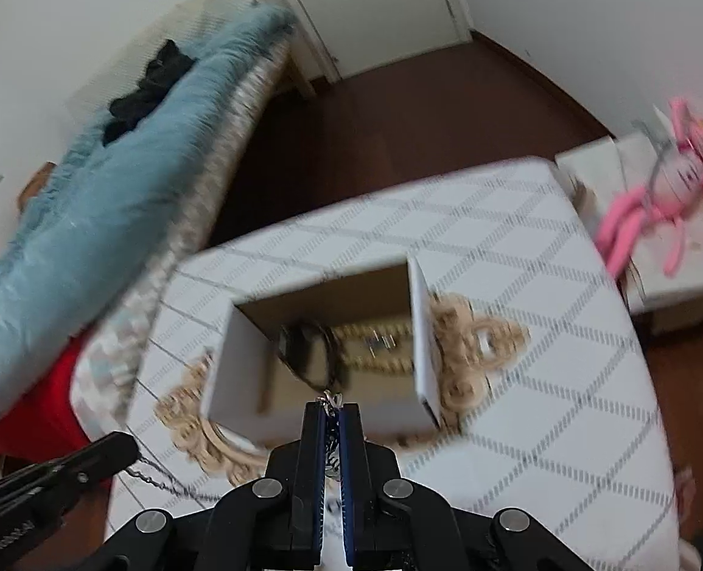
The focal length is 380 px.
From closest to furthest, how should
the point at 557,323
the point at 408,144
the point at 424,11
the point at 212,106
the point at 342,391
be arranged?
the point at 557,323
the point at 342,391
the point at 212,106
the point at 408,144
the point at 424,11

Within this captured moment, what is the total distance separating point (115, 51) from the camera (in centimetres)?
161.5

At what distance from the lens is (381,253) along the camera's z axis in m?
0.402

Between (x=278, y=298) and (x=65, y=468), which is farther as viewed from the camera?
(x=278, y=298)

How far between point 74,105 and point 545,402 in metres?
2.841

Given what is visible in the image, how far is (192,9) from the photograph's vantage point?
1488 millimetres

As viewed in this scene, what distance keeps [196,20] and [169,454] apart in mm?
2125

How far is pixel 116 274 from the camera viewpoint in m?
0.519

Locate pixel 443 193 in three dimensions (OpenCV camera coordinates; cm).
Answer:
(10.8, -11.0, 42.5)

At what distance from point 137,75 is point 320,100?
3.712ft

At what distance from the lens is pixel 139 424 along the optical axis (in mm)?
385

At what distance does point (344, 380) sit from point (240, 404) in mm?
96

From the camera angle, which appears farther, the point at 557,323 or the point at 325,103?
the point at 325,103

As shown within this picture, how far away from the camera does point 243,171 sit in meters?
1.707

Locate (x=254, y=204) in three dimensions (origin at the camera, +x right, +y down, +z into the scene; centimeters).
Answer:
(-39.1, -33.4, 147.0)

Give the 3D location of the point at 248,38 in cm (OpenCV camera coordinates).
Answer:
(-38.9, -100.1, 122.6)

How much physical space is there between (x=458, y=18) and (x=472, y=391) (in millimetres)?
2254

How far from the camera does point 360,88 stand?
1855mm

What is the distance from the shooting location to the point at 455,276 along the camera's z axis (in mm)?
349

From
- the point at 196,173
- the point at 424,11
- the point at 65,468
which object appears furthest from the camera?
the point at 424,11

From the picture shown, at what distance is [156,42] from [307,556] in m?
2.386

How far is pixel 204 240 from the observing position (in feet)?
2.291
